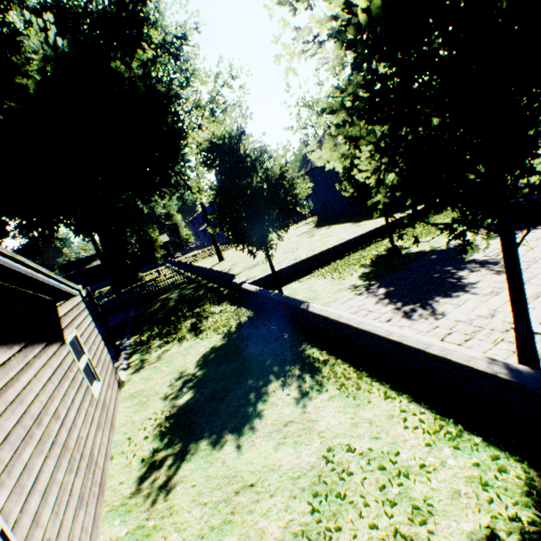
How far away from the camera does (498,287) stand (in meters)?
7.63

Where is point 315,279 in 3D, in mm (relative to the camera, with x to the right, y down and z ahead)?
(2168, 448, 13723)

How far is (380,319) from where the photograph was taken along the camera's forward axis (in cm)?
799

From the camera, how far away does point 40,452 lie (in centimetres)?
377

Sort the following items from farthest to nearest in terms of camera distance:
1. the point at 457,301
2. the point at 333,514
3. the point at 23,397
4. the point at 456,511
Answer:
the point at 457,301, the point at 23,397, the point at 333,514, the point at 456,511

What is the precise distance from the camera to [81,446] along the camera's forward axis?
16.2 feet

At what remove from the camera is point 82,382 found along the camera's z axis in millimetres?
6142

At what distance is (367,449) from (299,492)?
3.86ft

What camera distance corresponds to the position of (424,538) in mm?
3079

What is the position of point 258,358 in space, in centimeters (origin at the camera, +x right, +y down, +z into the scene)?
(-36, 252, 807)

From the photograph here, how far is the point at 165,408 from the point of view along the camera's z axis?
711 cm

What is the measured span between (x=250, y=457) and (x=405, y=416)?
2.68m

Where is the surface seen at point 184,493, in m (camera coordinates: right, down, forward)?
(-1.41, 3.63, 4.55)

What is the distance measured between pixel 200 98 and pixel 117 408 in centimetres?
2580

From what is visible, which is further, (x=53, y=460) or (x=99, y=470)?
(x=99, y=470)

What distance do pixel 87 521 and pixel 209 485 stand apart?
181 cm

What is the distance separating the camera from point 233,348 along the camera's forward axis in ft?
30.1

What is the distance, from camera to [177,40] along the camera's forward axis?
96.9ft

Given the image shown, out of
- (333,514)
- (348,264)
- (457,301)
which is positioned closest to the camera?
(333,514)

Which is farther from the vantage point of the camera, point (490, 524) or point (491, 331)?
point (491, 331)

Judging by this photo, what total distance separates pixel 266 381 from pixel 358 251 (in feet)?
36.3

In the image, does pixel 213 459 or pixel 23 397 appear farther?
pixel 213 459

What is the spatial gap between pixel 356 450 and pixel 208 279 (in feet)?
62.4
